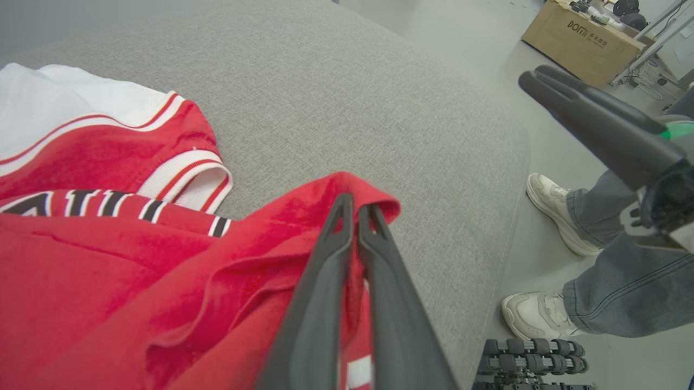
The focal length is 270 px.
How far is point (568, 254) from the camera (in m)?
0.710
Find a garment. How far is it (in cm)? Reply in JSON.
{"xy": [100, 133], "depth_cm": 15.2}
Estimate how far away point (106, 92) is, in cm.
19.4
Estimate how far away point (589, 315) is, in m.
0.484
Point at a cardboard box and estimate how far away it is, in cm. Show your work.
Pixel: (586, 46)
Edge pixels: (534, 19), (623, 67)
Apparent size = sqrt((623 - 534)^2 + (67 - 19)^2) = 101 px
Actual size ≈ 56.0 cm
Depth = focal length * actual size / apparent size = 270 * 56.0 / 101 = 149.7 cm
